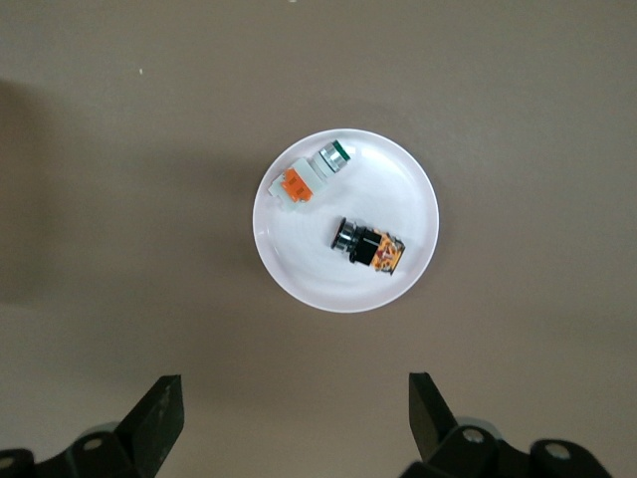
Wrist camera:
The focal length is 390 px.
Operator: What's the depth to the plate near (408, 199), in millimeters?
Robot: I'd say 383 mm.
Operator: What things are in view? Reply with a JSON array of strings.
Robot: ["round white plate", "small white and orange part with a silver and green end", "small black and orange part with a silver end", "two black gripper fingers"]
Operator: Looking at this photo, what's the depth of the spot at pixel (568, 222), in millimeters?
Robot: About 376 mm from the camera.
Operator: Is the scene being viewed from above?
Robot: Yes, the camera is looking down on the scene.
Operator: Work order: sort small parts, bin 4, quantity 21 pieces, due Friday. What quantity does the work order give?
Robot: The work order gives a quantity of 21 pieces.
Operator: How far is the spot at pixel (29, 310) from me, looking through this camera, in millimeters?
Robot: 461 mm or so.
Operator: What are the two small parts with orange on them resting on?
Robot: They are both resting on a round white plate.
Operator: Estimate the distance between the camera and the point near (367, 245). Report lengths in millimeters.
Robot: 374 mm, roughly.
